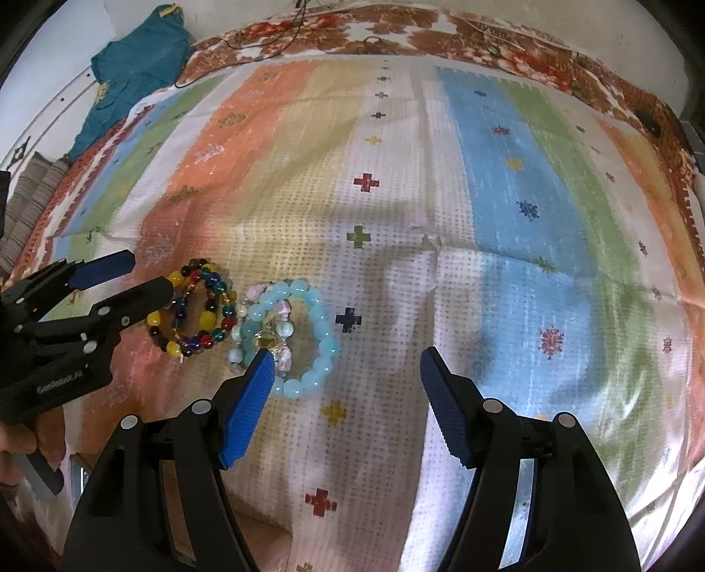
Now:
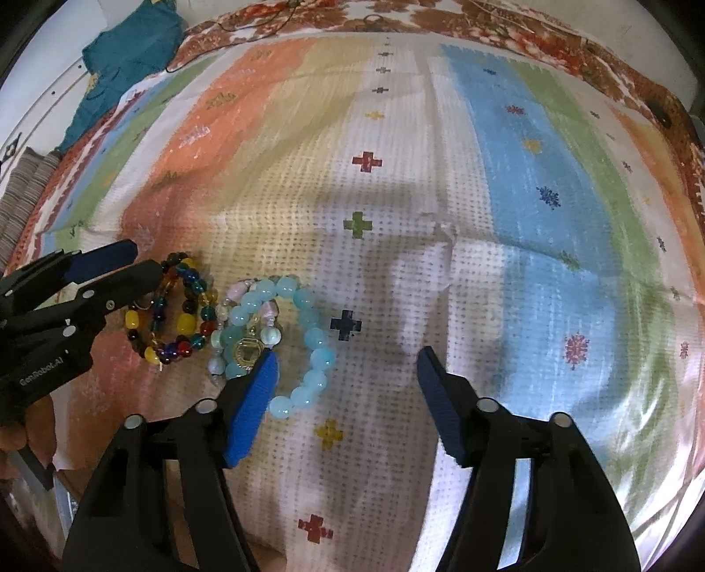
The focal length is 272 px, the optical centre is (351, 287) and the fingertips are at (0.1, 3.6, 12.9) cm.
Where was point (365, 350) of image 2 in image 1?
[364, 340]
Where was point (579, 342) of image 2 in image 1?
[554, 335]
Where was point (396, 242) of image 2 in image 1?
[391, 251]
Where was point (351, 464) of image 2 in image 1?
[353, 438]
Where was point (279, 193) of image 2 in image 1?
[291, 209]
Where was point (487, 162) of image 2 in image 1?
[471, 180]
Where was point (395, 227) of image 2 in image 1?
[390, 238]
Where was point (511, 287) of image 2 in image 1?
[489, 288]
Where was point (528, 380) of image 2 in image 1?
[506, 367]
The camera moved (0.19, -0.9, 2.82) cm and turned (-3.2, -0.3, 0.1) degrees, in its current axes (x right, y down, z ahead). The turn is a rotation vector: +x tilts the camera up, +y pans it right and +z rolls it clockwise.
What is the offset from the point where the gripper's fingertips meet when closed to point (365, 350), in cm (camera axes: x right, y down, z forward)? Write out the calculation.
In image 1: (364, 340)
Lens distortion: small
Without the rotation = (364, 340) rotated by (3.2, 0.3, -0.1) degrees = (365, 324)
Parallax in y = 324 − 350 = -26 px
Pixels from centre = 324 − 287 = 37 px
Depth = (focal length × move down − pixels from centre × move ahead) / parallax = (272 × (-0.9) − 37 × 2.82) / (-26) = (-244.8 − 104.34) / (-26) = -349.14 / (-26) = 13.4 cm
Right of the camera = (x − centre x) × depth / focal length = (365 − 351) × 13.4 / 272 = 0.7 cm
Down from the camera = (y − centre y) × depth / focal length = (350 − 287) × 13.4 / 272 = 3.1 cm
From the fingertips = (right, down, depth) − fingertips = (0.7, 3.1, 13.4) − (0.1, 3.6, 12.9) = (0.6, -0.5, 0.5) cm
Would the fingertips close on that exact spot? maybe
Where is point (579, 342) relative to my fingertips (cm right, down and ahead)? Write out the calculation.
In image 1: (554, 335)
Lens distortion: too large to triangulate
Estimated depth ≈ 11.8 cm
Right of the camera ≈ 13.8 cm
Down from the camera ≈ 3.3 cm
From the fingertips = (right, down, depth) − fingertips = (13.8, 3.3, 11.8) − (0.1, 3.6, 12.9) = (13.7, -0.3, -1.1) cm
Would the fingertips close on that exact spot? no
